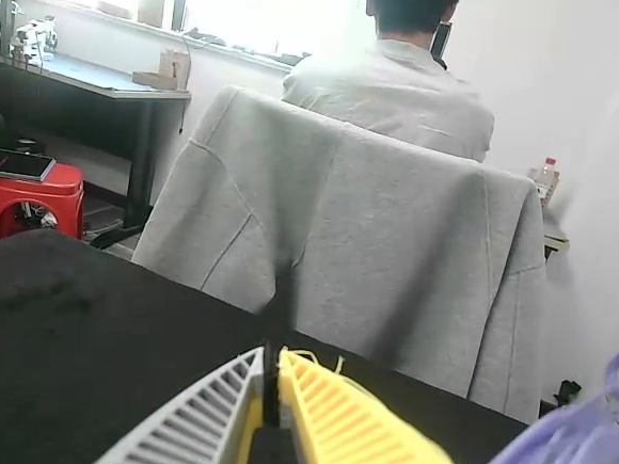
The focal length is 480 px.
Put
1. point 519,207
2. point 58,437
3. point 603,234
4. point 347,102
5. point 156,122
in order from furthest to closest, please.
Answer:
point 156,122 → point 603,234 → point 347,102 → point 519,207 → point 58,437

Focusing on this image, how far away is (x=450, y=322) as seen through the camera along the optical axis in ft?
2.18

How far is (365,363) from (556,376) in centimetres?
155.2

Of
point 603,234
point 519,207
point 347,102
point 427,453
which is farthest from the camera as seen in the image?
point 603,234

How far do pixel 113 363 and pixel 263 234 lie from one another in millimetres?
332

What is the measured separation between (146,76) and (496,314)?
2.05m

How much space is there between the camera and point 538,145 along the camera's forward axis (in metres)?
1.84

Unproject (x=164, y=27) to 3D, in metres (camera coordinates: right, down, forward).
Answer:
(-0.684, -0.970, 2.282)

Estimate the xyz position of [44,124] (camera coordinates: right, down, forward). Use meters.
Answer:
(-1.337, -0.543, 2.427)

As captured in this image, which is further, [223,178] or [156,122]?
[156,122]

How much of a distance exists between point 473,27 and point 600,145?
0.63 m

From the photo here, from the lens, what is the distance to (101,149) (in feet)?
7.75

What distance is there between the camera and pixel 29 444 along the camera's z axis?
0.34 metres

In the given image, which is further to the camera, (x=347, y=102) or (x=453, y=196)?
(x=347, y=102)

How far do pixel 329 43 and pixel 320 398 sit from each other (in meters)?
2.12

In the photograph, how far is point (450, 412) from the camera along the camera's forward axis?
0.50m

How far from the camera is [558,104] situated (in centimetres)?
178.4

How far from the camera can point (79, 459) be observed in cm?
33.5

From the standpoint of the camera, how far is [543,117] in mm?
1812

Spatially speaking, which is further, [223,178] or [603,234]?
[603,234]

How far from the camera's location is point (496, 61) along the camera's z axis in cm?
182.2

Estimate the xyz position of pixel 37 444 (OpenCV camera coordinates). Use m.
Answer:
(-0.189, 0.148, 0.337)

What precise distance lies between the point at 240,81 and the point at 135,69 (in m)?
0.59
